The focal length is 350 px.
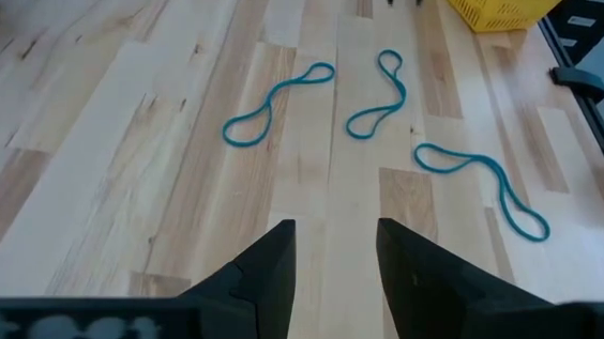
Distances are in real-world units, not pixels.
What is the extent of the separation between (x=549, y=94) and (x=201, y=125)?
0.38 m

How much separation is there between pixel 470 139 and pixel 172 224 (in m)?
0.28

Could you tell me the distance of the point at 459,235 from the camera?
10.66 inches

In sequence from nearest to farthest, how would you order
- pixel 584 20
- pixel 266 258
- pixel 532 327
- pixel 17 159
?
pixel 532 327 → pixel 266 258 → pixel 17 159 → pixel 584 20

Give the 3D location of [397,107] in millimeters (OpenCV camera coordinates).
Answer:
(96, -62, 346)

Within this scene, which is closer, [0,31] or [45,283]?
[45,283]

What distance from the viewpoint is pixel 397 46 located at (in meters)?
0.40

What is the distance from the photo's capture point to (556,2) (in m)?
0.41

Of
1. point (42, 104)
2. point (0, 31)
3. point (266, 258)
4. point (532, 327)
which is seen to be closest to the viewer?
point (532, 327)

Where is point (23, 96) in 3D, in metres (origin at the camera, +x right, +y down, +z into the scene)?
(-0.244, -0.064, 0.306)

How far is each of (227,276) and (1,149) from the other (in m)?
0.30

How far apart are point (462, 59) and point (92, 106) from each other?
0.39 meters

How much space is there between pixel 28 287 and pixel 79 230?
0.04 meters

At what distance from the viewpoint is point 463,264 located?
73mm

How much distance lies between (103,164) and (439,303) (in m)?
0.28

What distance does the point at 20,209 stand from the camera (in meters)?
0.25

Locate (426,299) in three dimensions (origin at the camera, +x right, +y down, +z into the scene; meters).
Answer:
(0.026, 0.027, 0.072)

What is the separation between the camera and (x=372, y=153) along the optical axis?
31.0 cm

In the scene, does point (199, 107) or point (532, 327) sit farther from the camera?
point (199, 107)

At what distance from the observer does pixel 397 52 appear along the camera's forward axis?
0.40 metres

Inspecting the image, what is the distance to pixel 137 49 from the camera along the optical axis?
1.166ft

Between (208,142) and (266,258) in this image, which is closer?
(266,258)

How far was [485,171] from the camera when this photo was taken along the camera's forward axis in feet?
1.02
